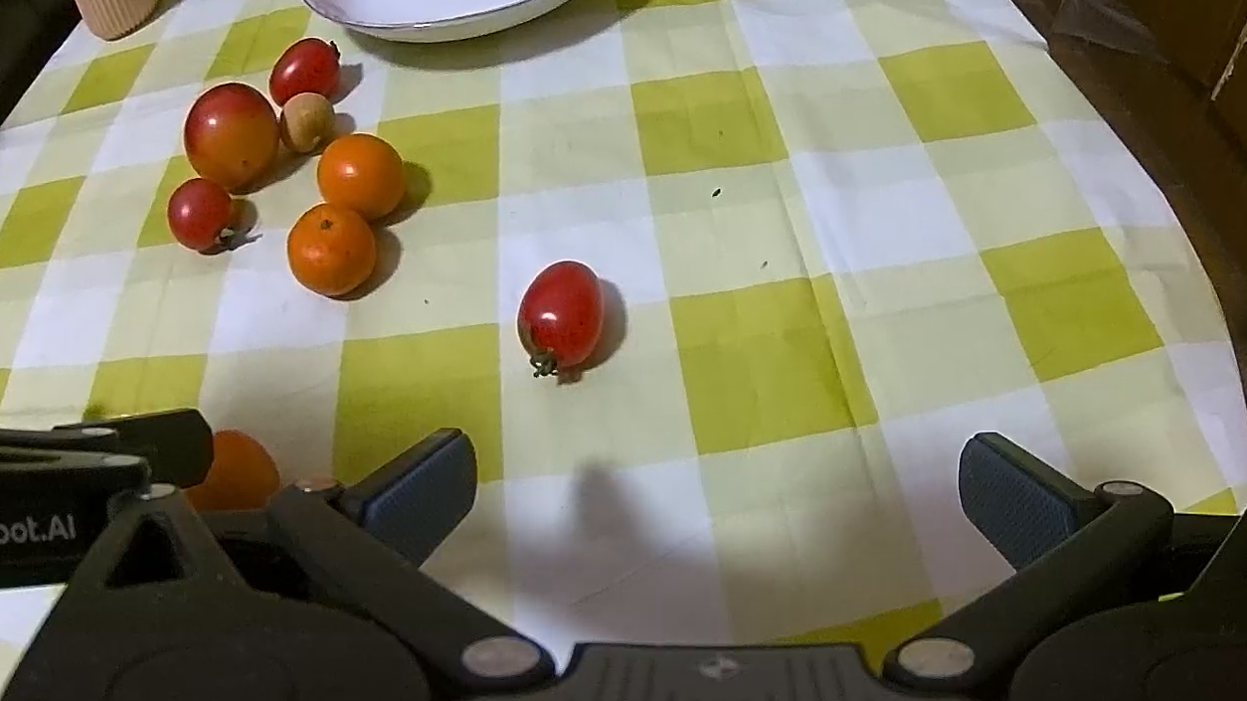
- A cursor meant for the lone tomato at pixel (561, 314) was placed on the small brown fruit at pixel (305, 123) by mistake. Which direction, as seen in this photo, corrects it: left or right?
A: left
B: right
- B: right
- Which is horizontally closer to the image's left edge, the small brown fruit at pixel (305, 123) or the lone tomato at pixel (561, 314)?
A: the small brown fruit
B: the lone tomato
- A: the small brown fruit
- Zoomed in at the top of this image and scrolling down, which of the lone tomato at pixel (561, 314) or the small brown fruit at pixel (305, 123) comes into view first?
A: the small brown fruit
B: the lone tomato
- A: the small brown fruit
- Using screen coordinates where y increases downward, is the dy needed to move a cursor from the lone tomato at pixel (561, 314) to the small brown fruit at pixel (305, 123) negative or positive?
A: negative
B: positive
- A: negative
